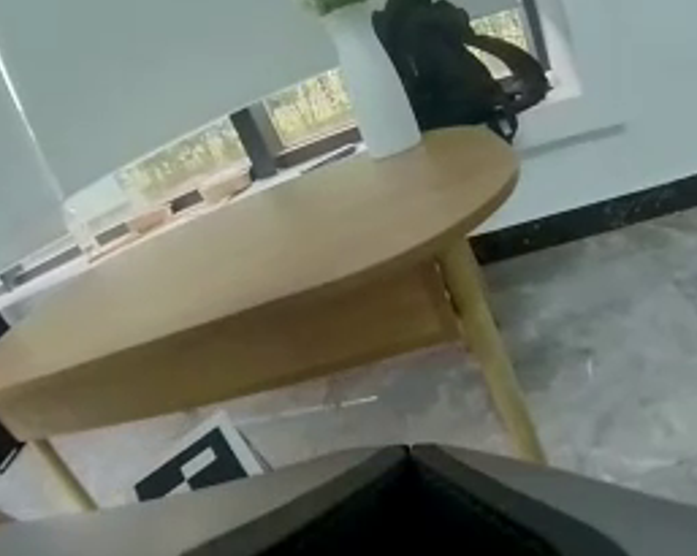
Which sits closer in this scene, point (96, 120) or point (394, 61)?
point (394, 61)

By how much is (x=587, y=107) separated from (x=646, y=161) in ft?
0.737

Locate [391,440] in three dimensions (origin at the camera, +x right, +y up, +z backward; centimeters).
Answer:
(7.6, -30.7, -75.1)

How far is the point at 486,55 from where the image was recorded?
2.766 ft

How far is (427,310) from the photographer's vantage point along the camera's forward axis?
1.279 feet

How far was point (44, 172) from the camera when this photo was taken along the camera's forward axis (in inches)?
56.25

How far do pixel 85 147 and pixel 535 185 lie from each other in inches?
58.46

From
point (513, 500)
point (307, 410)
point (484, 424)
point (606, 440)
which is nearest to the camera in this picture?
point (513, 500)

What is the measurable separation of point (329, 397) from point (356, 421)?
11.9 cm

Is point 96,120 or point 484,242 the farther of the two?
point 96,120

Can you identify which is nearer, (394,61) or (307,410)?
(394,61)

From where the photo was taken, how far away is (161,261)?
649 millimetres

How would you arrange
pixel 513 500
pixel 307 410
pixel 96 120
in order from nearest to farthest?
1. pixel 513 500
2. pixel 307 410
3. pixel 96 120

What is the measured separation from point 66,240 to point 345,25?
5.410 feet

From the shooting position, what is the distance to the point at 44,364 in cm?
49.2

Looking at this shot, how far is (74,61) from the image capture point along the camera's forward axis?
3.848ft

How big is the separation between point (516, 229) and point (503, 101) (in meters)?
0.348

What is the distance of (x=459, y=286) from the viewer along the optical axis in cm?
39.6

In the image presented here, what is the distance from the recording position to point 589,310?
765 millimetres

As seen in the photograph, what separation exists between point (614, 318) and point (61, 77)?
70.19 inches

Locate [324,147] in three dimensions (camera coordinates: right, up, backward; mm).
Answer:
(-84, 411, -1273)

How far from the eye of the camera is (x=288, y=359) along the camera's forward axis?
42.3 centimetres

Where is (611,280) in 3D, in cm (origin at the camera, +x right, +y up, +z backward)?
(58.4, -1.5, -80.2)
